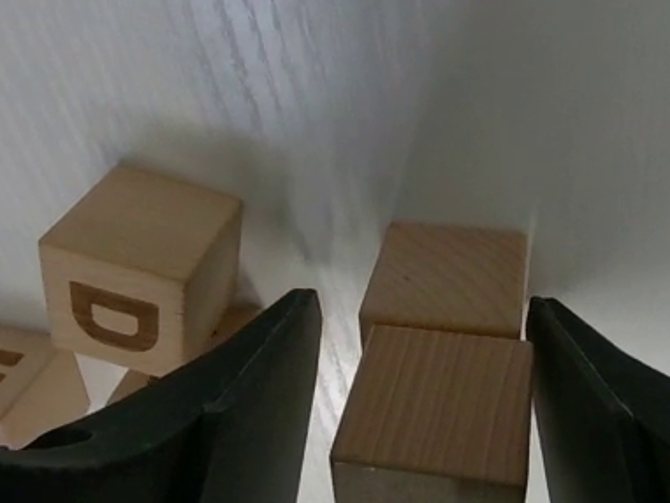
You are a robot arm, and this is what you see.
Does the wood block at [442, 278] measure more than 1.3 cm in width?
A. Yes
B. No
A. Yes
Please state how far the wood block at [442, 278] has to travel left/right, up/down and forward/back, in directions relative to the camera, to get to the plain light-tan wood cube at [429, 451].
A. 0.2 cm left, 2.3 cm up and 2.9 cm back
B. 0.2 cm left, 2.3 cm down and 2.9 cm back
B. 0.2 cm left, 2.3 cm down and 2.9 cm back
